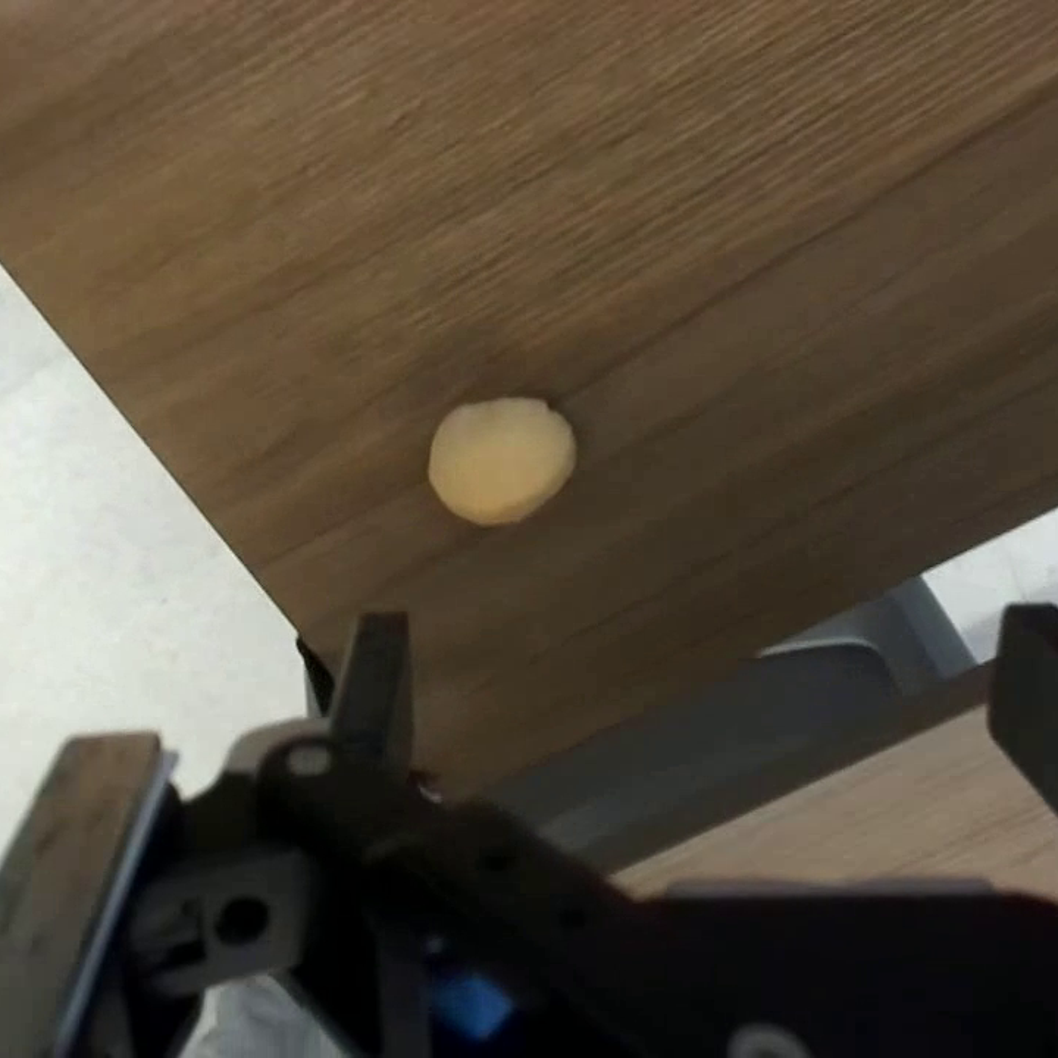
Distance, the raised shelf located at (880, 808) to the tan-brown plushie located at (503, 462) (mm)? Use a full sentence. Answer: The actual distance between the raised shelf located at (880, 808) and the tan-brown plushie located at (503, 462) is close to 161 mm.
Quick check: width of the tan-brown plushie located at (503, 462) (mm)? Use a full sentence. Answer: The true width of the tan-brown plushie located at (503, 462) is 52 mm.
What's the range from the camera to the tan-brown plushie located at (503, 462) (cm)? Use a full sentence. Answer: Seen from the camera, the tan-brown plushie located at (503, 462) lies at a depth of 36.2 cm.
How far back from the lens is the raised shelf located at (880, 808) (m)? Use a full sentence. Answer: The distance from the camera to the raised shelf located at (880, 808) is 0.321 m.
